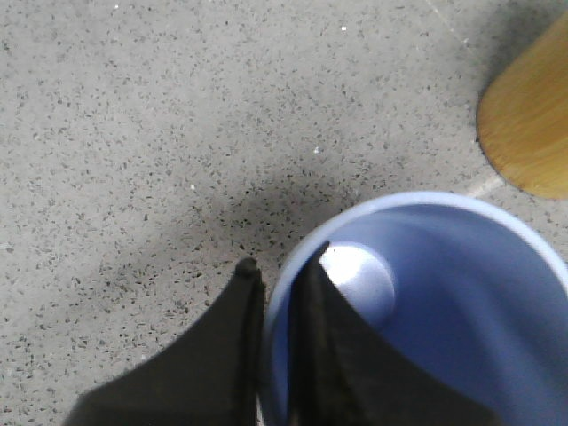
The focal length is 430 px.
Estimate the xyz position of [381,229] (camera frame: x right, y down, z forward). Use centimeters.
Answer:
(3.6, 1.3, 16.2)

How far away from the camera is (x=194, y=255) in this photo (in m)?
0.229

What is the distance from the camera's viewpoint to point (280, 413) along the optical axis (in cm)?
10.1

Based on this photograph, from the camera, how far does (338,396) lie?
6.8cm

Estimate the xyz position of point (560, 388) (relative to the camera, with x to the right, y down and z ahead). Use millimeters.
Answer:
(70, 49, 110)

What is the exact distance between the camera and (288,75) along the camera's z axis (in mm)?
253

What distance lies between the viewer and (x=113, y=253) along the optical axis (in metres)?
0.229

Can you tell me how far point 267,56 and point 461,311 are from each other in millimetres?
176

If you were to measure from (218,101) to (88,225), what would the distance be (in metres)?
0.097

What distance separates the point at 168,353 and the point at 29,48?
9.73 inches

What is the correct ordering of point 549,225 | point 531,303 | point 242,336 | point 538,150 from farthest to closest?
1. point 549,225
2. point 538,150
3. point 531,303
4. point 242,336

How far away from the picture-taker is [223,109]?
0.247 m

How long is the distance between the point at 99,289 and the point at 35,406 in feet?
0.200

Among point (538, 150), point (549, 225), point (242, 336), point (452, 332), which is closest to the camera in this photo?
point (242, 336)

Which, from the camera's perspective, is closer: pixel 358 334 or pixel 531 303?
pixel 358 334

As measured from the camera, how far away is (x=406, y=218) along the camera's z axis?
14.4cm

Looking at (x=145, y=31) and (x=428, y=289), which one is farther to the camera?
(x=145, y=31)

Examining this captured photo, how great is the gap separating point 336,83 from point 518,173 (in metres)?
0.108

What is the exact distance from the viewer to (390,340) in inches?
7.03

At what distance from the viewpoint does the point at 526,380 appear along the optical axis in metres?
0.120

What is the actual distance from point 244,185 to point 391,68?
0.110 metres

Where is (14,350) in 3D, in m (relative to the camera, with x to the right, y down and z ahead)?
(-0.134, 0.078, 0.217)

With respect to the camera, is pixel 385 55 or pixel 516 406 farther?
pixel 385 55
